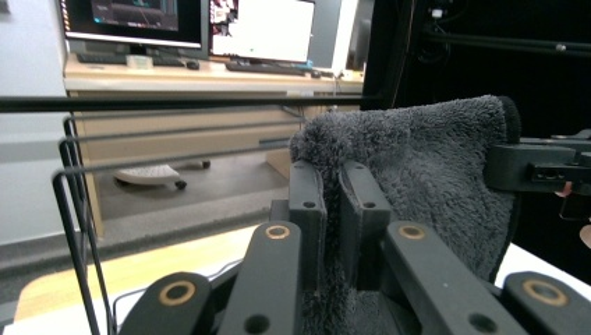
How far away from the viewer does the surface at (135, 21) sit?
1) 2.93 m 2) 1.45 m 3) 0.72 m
2
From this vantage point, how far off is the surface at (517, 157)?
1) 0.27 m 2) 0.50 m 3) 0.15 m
3
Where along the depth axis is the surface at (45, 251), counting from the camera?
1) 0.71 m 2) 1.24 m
2
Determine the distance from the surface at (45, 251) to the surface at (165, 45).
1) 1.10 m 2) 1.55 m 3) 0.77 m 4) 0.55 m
1
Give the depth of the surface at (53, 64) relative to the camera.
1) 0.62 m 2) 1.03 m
2
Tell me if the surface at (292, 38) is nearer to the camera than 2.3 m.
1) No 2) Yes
2
